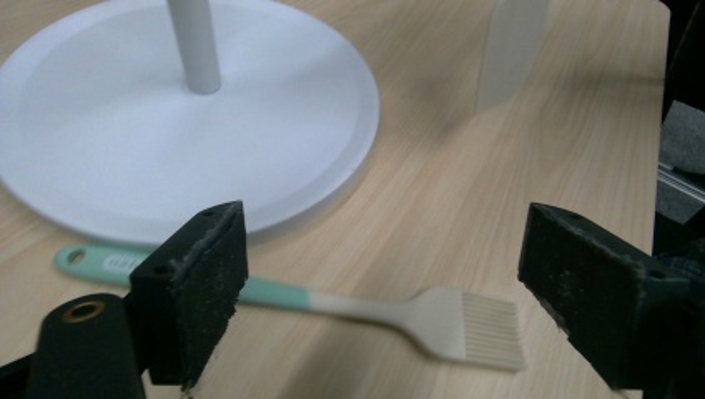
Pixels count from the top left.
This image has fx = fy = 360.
<question>From the viewpoint of this shot, is the spot at pixel (301, 226) under 38cm away? (yes/no)</question>
<answer>yes</answer>
<question>Judging from the image, how far is the spot at pixel (684, 381) from the spot at pixel (511, 241), in cm? Roughly is fine.</question>
<answer>14</answer>
<question>Between the spot at pixel (611, 52) and the spot at pixel (356, 137), which is nearer the lens?</question>
<answer>spot at pixel (356, 137)</answer>
<question>depth from camera for the spot at pixel (684, 381)
(Unit: cm) Roughly is fine.</question>
<answer>6</answer>
<question>the depth at the spot at pixel (511, 241), in cm? Roughly is fine.</question>
<answer>20</answer>
<question>Can you tell me which is farther away, the spot at pixel (581, 35) or the spot at pixel (30, 113)?</question>
<answer>spot at pixel (581, 35)</answer>
